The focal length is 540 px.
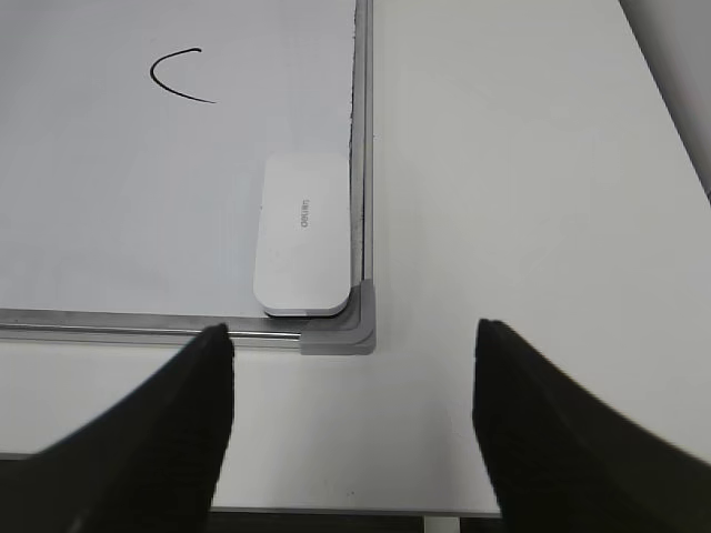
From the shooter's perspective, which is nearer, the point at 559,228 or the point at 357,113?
the point at 559,228

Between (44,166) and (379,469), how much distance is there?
329 millimetres

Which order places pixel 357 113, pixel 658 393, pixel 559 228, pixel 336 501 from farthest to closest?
1. pixel 357 113
2. pixel 559 228
3. pixel 658 393
4. pixel 336 501

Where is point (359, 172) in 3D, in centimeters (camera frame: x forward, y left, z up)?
(42.5, -0.1, 5.8)

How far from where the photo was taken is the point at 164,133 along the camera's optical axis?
1.451ft

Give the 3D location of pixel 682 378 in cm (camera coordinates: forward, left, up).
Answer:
(34.3, -20.3, -8.2)

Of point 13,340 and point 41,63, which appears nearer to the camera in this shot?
point 13,340

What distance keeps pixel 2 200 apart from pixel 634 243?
0.46 m

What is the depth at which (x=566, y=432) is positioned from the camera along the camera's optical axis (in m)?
0.08

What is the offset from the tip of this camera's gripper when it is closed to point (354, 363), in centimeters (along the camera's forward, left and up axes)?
(22.0, 0.1, -4.8)

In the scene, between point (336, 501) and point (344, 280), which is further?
point (344, 280)

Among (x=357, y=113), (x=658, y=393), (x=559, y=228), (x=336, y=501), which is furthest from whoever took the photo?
(x=357, y=113)

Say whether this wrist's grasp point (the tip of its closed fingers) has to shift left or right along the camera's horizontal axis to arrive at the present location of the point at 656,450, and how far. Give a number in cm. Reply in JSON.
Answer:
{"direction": "right", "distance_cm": 4.0}

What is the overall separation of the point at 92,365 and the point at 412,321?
20.0cm

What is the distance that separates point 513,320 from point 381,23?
1.121ft

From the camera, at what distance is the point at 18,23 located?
1.698ft

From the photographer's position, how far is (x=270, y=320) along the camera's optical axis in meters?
0.34

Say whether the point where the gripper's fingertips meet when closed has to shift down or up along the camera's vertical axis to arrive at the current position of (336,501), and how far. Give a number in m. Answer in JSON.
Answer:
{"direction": "down", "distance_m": 0.112}

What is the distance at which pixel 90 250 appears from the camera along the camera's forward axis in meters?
0.37

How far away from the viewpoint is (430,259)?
0.39 m

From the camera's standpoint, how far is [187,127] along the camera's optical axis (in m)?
0.45

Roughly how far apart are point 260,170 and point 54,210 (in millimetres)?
148

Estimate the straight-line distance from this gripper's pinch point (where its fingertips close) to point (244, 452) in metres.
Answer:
0.22

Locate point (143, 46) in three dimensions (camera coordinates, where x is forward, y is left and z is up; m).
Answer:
(0.506, 0.197, 0.184)

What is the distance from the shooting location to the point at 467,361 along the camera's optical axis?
345mm

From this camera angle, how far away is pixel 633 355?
1.152 feet

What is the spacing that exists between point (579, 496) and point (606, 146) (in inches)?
17.64
